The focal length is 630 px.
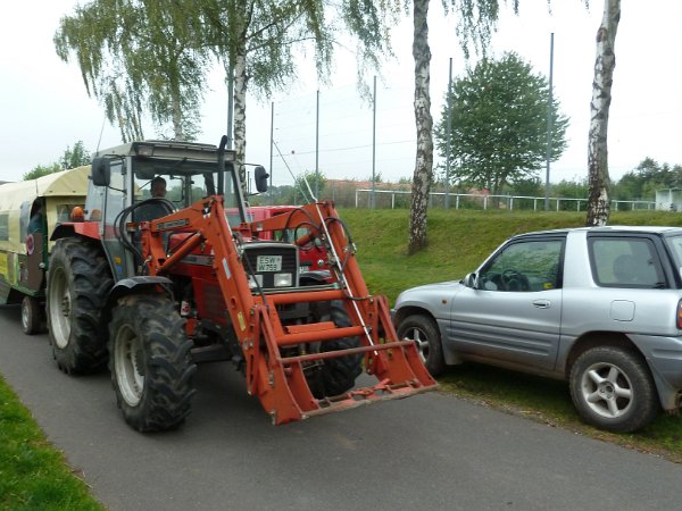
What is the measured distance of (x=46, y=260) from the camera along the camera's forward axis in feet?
31.0

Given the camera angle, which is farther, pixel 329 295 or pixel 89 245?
pixel 89 245

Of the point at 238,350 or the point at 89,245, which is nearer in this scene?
the point at 238,350

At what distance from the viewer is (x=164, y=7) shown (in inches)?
637

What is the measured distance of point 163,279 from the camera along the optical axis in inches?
217

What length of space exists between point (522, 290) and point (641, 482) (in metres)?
2.23

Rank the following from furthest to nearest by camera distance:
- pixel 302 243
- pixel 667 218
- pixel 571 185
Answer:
pixel 571 185
pixel 667 218
pixel 302 243

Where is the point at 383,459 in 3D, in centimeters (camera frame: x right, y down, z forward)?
(32, 156, 487)

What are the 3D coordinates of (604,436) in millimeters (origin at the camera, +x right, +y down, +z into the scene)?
(2215, 1530, 5455)

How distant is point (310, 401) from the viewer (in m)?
4.46

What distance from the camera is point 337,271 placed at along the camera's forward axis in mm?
5735

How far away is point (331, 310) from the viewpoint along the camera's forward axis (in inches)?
234

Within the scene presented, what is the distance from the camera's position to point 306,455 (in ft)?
16.1

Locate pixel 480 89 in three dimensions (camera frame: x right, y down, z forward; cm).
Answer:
(648, -778, 2992)

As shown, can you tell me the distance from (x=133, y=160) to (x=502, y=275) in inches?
163

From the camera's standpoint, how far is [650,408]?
208 inches

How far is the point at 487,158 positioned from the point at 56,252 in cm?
2483

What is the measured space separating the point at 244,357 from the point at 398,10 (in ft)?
36.0

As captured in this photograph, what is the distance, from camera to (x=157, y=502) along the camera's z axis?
4.03 meters

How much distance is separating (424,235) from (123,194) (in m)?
9.52

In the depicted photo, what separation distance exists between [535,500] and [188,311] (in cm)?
356

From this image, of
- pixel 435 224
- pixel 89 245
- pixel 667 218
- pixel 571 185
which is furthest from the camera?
pixel 571 185

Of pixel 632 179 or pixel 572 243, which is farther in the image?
pixel 632 179
